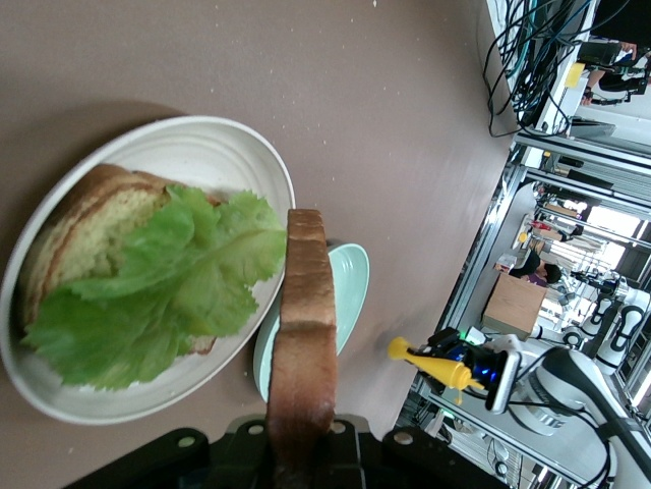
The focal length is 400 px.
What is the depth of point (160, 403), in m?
0.27
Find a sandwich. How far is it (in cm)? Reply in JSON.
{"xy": [140, 270], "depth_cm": 20.7}
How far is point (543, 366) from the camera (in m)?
0.70
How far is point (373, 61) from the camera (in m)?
0.39
